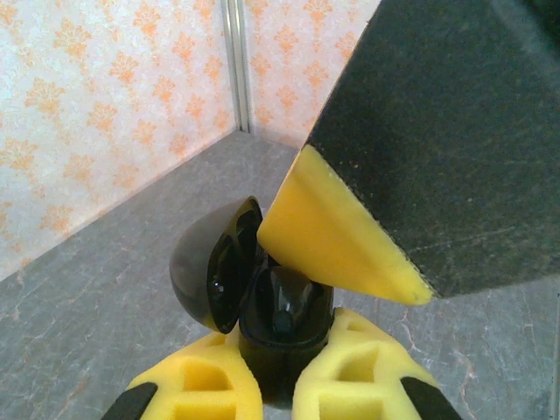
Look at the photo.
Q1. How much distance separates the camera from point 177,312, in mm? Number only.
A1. 473

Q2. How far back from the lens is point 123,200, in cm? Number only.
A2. 67.3

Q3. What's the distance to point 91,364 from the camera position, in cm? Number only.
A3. 42.0

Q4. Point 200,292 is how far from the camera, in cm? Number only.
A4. 6.8

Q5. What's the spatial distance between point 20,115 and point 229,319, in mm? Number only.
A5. 574

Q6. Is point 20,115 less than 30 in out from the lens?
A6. Yep.

